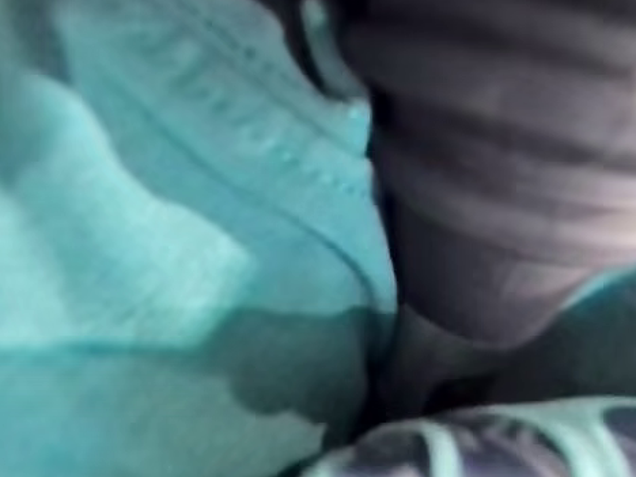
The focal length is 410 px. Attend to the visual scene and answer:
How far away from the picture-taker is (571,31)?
7.6 centimetres

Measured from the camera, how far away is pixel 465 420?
3.02 inches

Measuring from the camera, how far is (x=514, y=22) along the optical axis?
0.08 meters

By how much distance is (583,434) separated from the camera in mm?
73

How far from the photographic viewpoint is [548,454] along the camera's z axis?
7.0 cm
